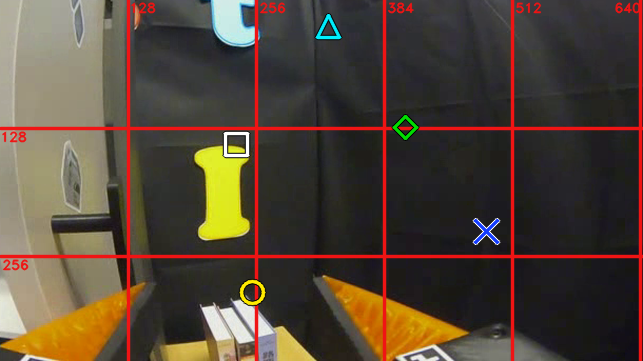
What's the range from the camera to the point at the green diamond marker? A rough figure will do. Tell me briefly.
Estimated at 88 cm.
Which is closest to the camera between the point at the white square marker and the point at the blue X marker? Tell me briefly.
The point at the blue X marker is closer to the camera.
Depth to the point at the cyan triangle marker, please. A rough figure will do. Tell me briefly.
Somewhere near 105 cm.
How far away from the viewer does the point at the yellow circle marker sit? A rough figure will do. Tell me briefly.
I'd say 110 cm.
